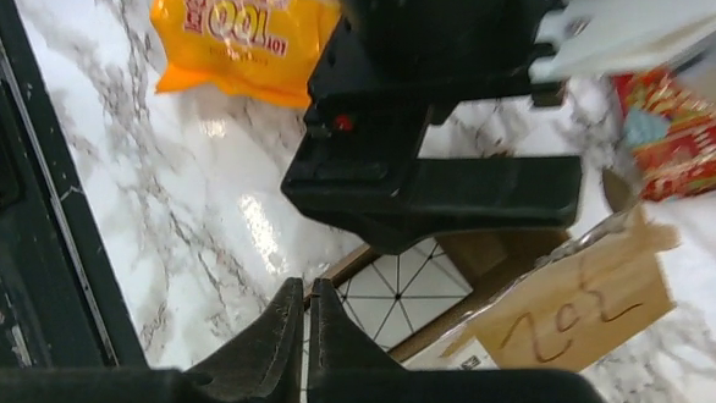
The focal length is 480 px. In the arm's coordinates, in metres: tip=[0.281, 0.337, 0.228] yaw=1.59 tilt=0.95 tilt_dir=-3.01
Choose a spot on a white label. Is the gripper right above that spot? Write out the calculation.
White label: at (473, 357)
Spot straight below the gripper: (362, 273)
Offset right in the picture ≈ 0.054 m
Offset up in the picture ≈ -0.028 m
Picture right, in the arm's axes = (cos(yaw), sin(yaw)) = (cos(1.59), sin(1.59)) = (-0.019, 1.000)
Picture up, in the arm's axes = (-sin(yaw), cos(yaw)) = (-1.000, -0.019)
Move = offset right × picture right + offset up × picture up = 0.054 × (-0.019, 1.000) + (-0.028) × (-1.000, -0.019) = (0.027, 0.055) m
Target = tip + move = (0.281, 0.337) + (0.027, 0.055) = (0.308, 0.392) m
Length of the move = √(0.027² + 0.055²) = 0.061 m
Lined up (within 0.02 m)? 0.061 ≥ 0.02, so no
